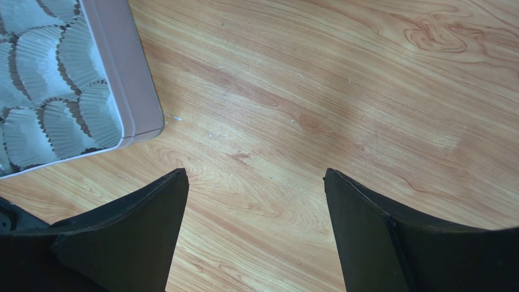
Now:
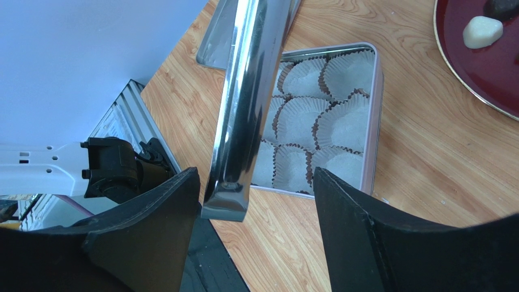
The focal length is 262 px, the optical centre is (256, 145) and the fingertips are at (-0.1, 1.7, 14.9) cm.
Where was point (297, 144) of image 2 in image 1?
[53, 98]
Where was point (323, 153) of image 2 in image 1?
[92, 95]
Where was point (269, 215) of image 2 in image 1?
[88, 183]
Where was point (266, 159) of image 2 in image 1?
[35, 129]
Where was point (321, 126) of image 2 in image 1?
[69, 63]
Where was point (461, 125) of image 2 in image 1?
[209, 3]
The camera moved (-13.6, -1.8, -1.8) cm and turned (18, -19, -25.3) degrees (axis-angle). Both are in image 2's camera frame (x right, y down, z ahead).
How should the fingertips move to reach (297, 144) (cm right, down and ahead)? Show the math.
In image 1: (53, 98)
Lens distortion: small
Without the rotation = (53, 98) rotated by (-18, 19, 25.3) degrees = (185, 130)
Shift in x = 185 - 297 = -112 px
Pixels from centre = 185 - 256 = -71 px
Depth = (focal length * move right - pixels from centre * move ahead) / shift = (262 * (-13.6) - (-71) * (-1.8)) / (-112) = (-3563.2 - 127.8) / (-112) = -3691 / (-112) = 33.0 cm
Right of the camera = (x - centre x) * depth / focal length = (297 - 256) * 33.0 / 262 = 5.2 cm
Down from the camera = (y - centre y) * depth / focal length = (144 - 145) * 33.0 / 262 = -0.1 cm
Offset = (right, down, depth) - fingertips = (5.2, -0.1, 33.0) - (-0.1, 1.7, 14.9) = (5.3, -1.8, 18.1) cm
Between the fingers? no
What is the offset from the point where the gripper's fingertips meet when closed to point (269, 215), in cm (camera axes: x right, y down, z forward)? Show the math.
In image 1: (88, 183)
Lens distortion: small
Without the rotation = (88, 183) rotated by (-18, 19, 25.3) degrees = (168, 206)
Shift in x = 168 - 269 = -101 px
Pixels from centre = 168 - 256 = -88 px
Depth = (focal length * move right - pixels from centre * move ahead) / shift = (262 * (-13.6) - (-88) * (-1.8)) / (-101) = (-3563.2 - 158.4) / (-101) = -3721.6 / (-101) = 36.8 cm
Right of the camera ~ 1.9 cm
Down from the camera ~ 10.0 cm
Offset = (right, down, depth) - fingertips = (1.9, 10.0, 36.8) - (-0.1, 1.7, 14.9) = (2.0, 8.3, 21.9) cm
Between the fingers? no
